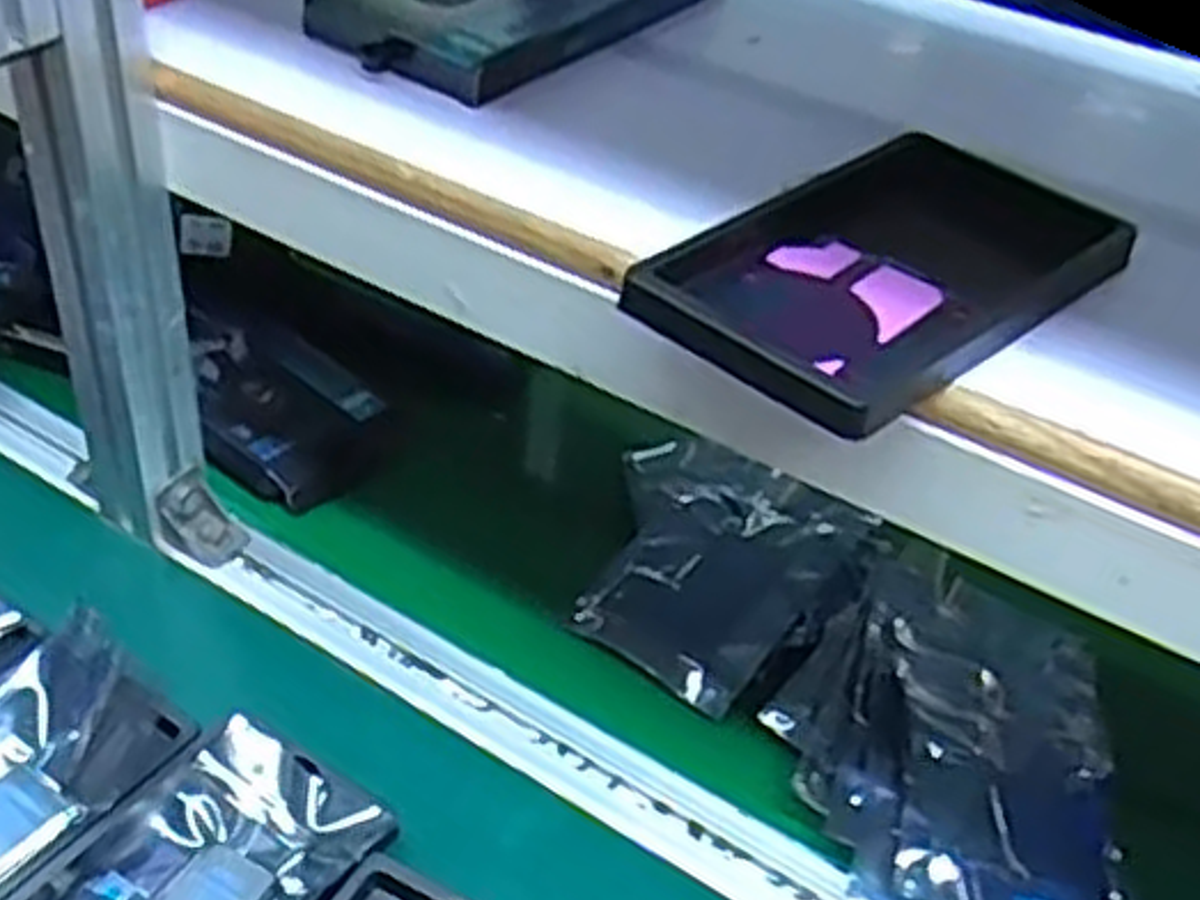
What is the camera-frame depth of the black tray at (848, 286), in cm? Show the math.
Edges: (621, 307), (1134, 228)
Real size across the view ≈ 17.0 cm
Size in the image = √((1134 - 621)² + (307 - 228)²) = 519 px
Focal length ≈ 1350 px
Depth = focal length · real size / size in the image = 1350 · 17.0 / 519 = 44.2 cm
